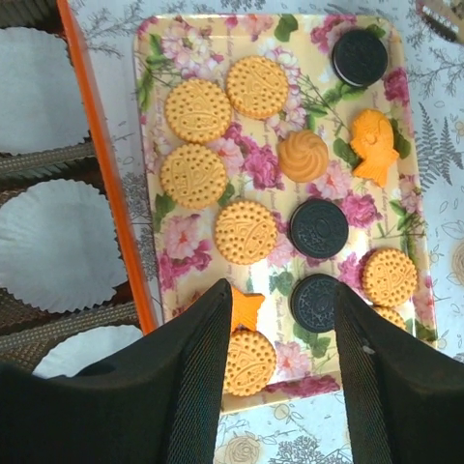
- Taking the black cookie at pixel (317, 227) as the fixed target, in which direction, right or left, must the round tan cookie at pixel (198, 106) travel within the frame?
= right
- From what you can see on screen, is the black cookie at pixel (317, 227) up or down from the floral tray at pixel (187, 45)?
= down
- Pretend the robot grabs the black cookie at pixel (317, 227) and brings it to the floral tray at pixel (187, 45). Does the gripper carry it left or right in the frame?
= left
- Considering the gripper fingers open to 3.3 centimetres, is the black cookie at pixel (317, 227) narrow enough to fit between them?
= no
- In this gripper camera view, is the round tan cookie at pixel (198, 106) too wide to fit between fingers that open to 2 centimetres?
= yes
- What vertical direction in the picture is the round tan cookie at pixel (198, 106) from the black cookie at pixel (317, 227), up or down?
= up
